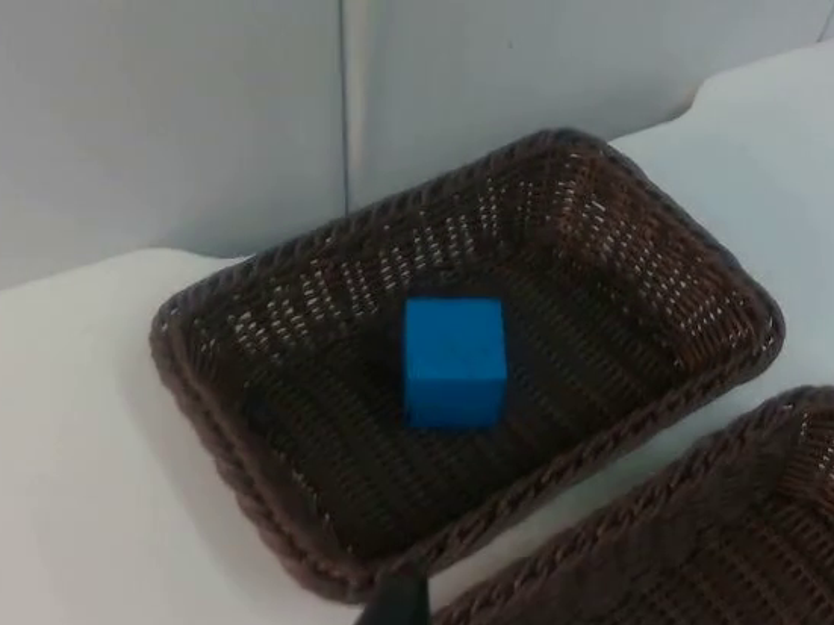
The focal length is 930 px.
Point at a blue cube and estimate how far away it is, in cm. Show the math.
Pixel: (456, 370)
Edge pixels: (455, 298), (455, 427)
Span in the image = 427 - 298 = 129 px
Real span ~ 6.7 cm
Distance from the camera = focal length * real span / span in the image = 930 * 6.7 / 129 = 48.3 cm
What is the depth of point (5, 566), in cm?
45.4
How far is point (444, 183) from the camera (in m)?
0.521
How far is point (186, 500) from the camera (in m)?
0.481
